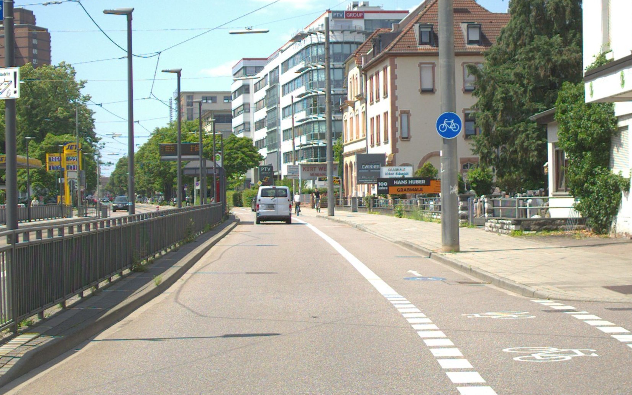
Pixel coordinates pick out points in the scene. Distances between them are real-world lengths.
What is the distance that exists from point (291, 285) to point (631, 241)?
42.6 ft

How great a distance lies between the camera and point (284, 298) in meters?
18.2

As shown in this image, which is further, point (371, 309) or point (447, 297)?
point (447, 297)

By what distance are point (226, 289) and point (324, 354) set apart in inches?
332

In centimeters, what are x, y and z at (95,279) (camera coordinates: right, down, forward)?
(-282, 104, 1673)

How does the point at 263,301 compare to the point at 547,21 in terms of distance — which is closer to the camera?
the point at 263,301

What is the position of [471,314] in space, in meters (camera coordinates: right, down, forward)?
(1.80, 1.34, 15.17)

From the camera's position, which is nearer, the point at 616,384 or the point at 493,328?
the point at 616,384

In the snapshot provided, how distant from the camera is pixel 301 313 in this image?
15535 millimetres

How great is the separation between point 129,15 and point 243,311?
373 inches

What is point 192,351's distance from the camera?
12.2 meters

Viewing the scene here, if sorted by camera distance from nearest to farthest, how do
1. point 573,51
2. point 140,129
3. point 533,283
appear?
point 533,283 < point 140,129 < point 573,51

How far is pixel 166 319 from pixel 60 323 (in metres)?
2.00

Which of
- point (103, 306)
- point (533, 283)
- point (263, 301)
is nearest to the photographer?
point (103, 306)

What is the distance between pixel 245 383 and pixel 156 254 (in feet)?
48.0

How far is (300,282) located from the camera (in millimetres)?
21854

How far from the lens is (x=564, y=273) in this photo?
21.9m

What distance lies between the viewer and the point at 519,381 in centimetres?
1016

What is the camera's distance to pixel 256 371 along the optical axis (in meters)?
10.6

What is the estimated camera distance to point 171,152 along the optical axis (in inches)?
1930

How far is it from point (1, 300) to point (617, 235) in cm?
2385

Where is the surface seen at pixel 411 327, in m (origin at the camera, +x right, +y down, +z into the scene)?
(1.00, 1.35, 13.79)

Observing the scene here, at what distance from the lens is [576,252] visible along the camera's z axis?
2806 centimetres
